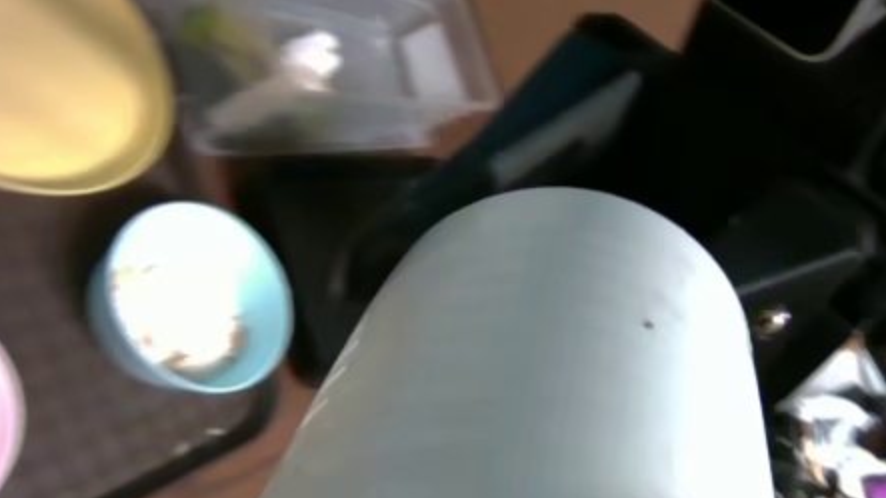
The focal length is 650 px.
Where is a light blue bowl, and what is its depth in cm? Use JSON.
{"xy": [181, 231], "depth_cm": 41.1}
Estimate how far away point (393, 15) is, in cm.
70.1
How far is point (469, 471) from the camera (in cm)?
7.2
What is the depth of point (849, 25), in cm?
12.3
